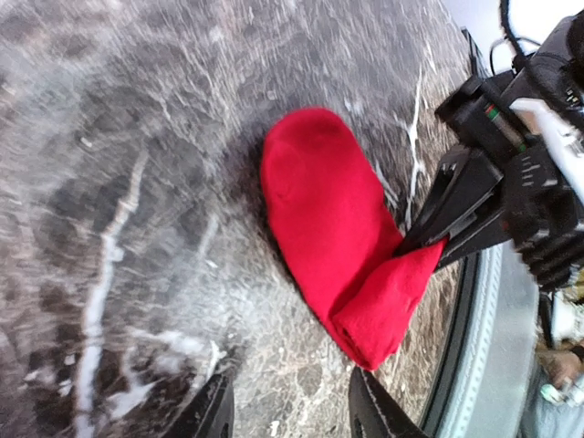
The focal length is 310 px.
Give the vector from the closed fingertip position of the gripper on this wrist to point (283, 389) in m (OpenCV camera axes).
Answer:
(-0.003, 0.023, 0.035)

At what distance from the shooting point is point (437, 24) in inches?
13.80

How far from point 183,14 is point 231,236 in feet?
0.34

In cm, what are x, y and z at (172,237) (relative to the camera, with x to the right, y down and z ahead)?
(-4.0, 0.6, 10.6)

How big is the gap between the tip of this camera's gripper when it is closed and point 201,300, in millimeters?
44

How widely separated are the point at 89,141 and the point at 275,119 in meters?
0.08

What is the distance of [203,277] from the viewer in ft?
0.36

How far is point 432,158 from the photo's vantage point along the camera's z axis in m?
0.24

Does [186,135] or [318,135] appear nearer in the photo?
[186,135]

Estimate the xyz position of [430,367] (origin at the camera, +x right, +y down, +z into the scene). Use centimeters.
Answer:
(11.1, 11.1, 20.3)

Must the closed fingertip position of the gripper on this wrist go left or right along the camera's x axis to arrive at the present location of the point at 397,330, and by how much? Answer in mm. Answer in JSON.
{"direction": "right", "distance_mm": 55}

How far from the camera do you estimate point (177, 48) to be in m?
0.12

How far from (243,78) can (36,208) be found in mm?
102

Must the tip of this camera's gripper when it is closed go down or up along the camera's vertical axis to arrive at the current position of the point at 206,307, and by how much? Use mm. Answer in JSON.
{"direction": "up", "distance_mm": 20}

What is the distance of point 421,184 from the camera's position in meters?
0.22

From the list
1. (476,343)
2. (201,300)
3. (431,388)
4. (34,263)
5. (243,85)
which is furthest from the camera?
(476,343)

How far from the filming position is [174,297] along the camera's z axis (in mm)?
104

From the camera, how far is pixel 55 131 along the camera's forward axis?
3.30 inches

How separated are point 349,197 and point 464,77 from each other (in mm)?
374

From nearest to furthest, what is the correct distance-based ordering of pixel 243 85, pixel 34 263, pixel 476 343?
pixel 34 263 → pixel 243 85 → pixel 476 343

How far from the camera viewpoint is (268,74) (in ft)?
0.47

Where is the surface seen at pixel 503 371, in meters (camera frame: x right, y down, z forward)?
(0.301, 0.208, 0.324)

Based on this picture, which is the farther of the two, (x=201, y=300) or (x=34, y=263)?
(x=201, y=300)

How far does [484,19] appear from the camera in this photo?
0.46m

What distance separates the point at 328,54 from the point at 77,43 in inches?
5.64

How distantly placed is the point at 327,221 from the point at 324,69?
0.10 m

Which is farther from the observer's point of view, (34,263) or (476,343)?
(476,343)
